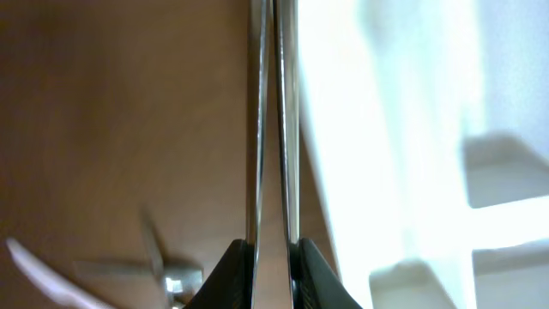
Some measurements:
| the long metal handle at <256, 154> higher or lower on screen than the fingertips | higher |
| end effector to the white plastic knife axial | 0.13 m |
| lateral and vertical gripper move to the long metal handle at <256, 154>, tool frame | 0.02 m to the left, then 0.04 m down |
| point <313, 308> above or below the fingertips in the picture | below |
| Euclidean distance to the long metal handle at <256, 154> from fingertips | 0.16 m |
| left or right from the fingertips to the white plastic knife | left |
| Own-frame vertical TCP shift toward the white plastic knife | down |
